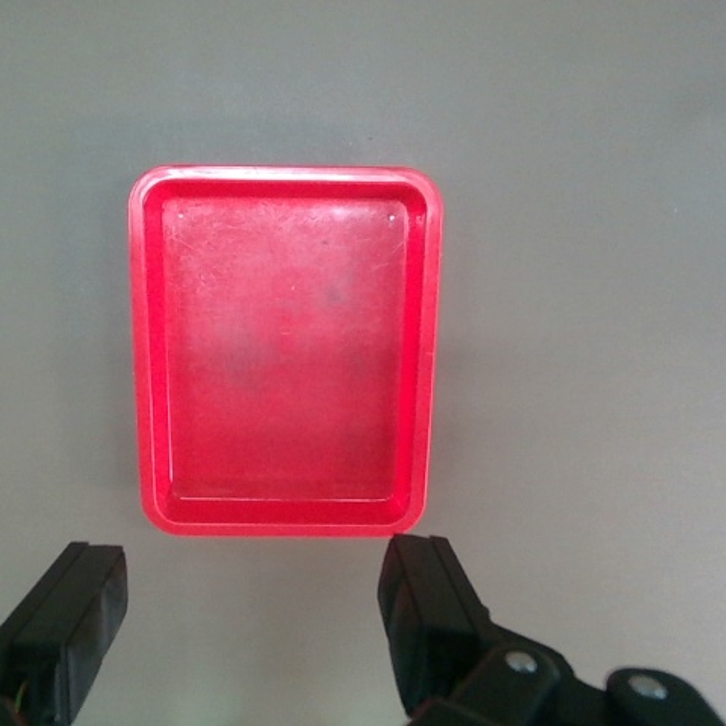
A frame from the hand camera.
**Question:** How wide should I open the fingers to get around the red tray in mm? Leave out the unit.
**Answer:** 260

